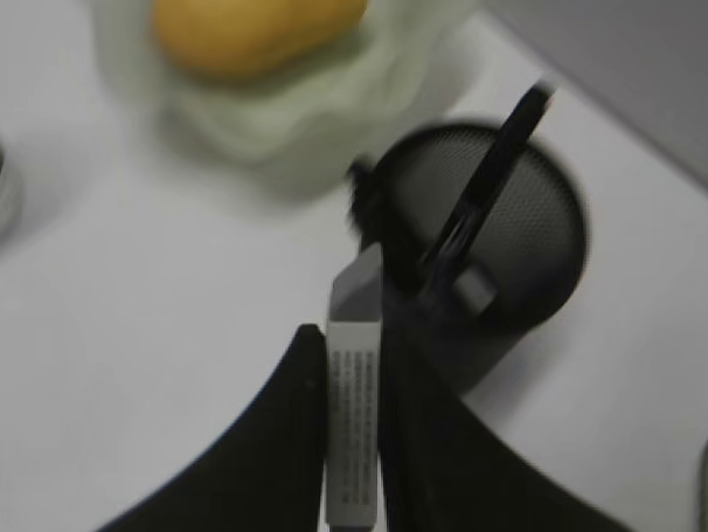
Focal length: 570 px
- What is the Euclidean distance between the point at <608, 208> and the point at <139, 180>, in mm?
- roughly 274 millimetres
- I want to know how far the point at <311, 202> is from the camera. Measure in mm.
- roughly 330 millimetres
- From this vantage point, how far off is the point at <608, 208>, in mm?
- roughly 336 millimetres
